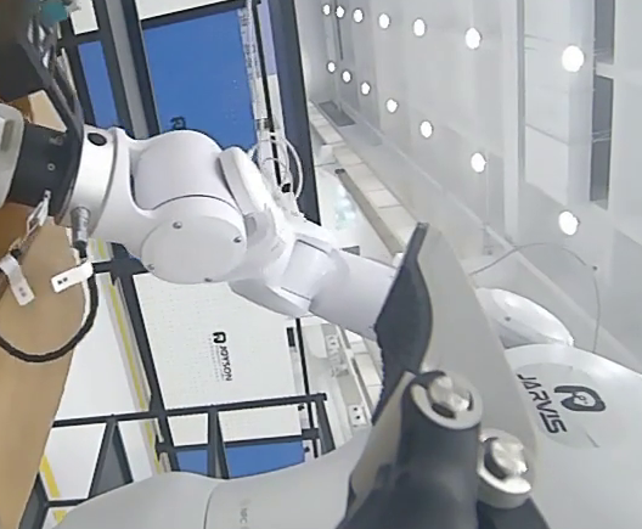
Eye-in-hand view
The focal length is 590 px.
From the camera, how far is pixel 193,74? 125.2 in or so.
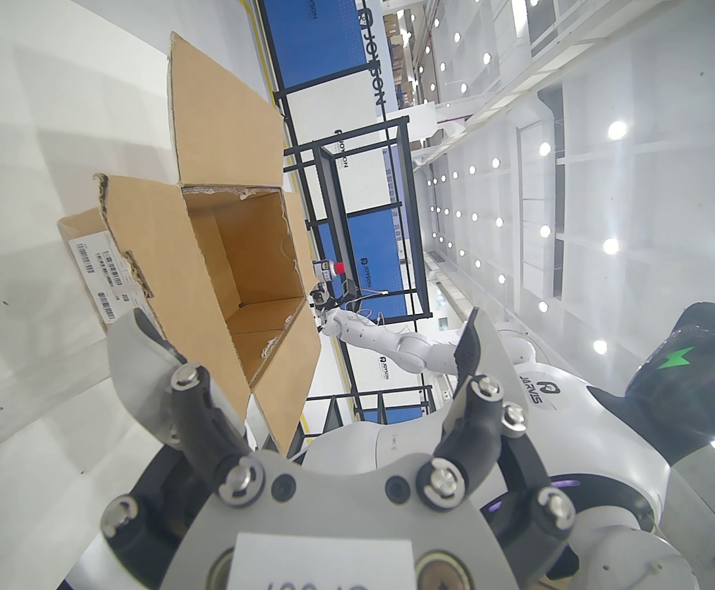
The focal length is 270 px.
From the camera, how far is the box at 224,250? 21.9 in or so.
